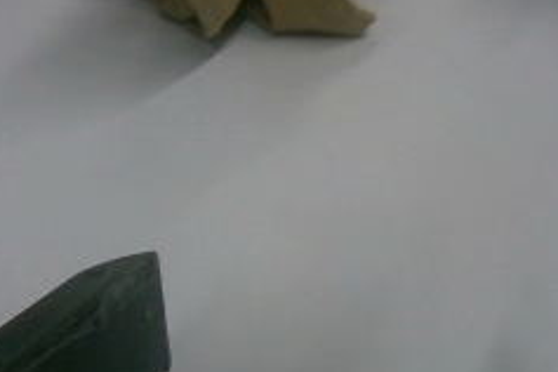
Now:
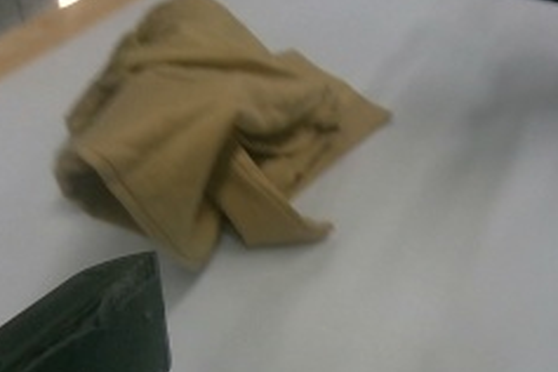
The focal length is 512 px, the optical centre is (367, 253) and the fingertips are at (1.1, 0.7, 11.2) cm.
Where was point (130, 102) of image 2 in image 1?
out of view
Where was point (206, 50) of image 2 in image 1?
out of view
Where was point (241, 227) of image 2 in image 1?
[269, 4]
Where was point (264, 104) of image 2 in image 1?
out of view
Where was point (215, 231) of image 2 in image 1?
[237, 0]
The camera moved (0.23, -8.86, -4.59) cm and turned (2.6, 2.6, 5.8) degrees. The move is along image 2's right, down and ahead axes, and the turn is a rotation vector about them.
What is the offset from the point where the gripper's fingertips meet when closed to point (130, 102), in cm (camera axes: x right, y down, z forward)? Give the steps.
Same point in image 1: out of view, so can't triangulate
Depth by eye ≈ 26.0 cm
Right of the camera = (x − centre x) × depth / focal length = (130 − 367) × 26.0 / 512 = -12.0 cm
Down from the camera = (y − centre y) × depth / focal length = (102 − 253) × 26.0 / 512 = -7.7 cm
From the fingertips = (right, down, depth) − fingertips = (-12.0, -7.7, 26.0) − (1.1, 0.7, 11.2) = (-13.1, -8.4, 14.8) cm
Is that point where the fingertips would close? no
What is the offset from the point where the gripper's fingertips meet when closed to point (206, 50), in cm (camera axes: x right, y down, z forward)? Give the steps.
Same point in image 1: out of view, so can't triangulate
Depth by eye ≈ 31.5 cm
Right of the camera = (x − centre x) × depth / focal length = (206 − 367) × 31.5 / 512 = -9.9 cm
Down from the camera = (y − centre y) × depth / focal length = (50 − 253) × 31.5 / 512 = -12.5 cm
From the fingertips = (right, down, depth) − fingertips = (-9.9, -12.5, 31.5) − (1.1, 0.7, 11.2) = (-11.0, -13.2, 20.3) cm
Is that point where the fingertips would close? no
